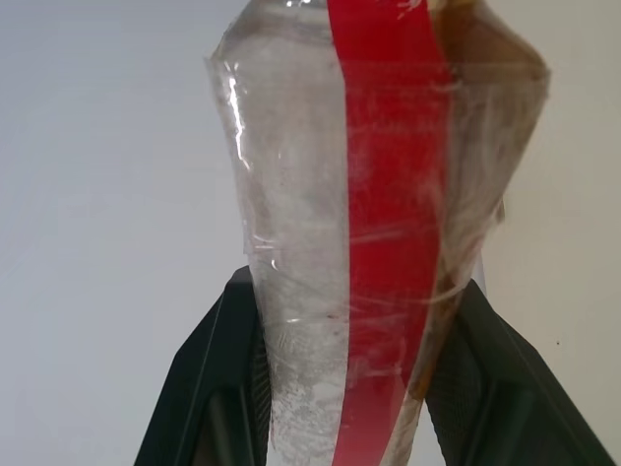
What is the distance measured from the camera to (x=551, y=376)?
0.218 ft

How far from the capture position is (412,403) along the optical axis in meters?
0.075

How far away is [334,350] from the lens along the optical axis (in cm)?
6.9

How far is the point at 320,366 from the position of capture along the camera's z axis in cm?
7.1

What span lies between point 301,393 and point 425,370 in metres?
0.024

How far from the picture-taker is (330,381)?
7.2 cm

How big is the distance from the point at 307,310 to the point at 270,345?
0.46 inches

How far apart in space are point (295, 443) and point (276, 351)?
2.8 centimetres

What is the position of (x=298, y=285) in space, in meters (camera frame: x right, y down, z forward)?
(-0.002, 0.009, 0.066)

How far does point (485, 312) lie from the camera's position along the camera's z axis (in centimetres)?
6.8

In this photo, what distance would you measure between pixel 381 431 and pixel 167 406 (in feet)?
0.140

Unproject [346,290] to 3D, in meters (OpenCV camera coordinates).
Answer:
(0.006, 0.009, 0.064)

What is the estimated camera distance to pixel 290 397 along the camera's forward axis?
77mm

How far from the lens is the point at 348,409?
0.075m

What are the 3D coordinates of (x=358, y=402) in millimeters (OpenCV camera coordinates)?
(9, 32, 74)

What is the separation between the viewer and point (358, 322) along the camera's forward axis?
66 mm

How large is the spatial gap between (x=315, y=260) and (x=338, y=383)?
0.083 feet
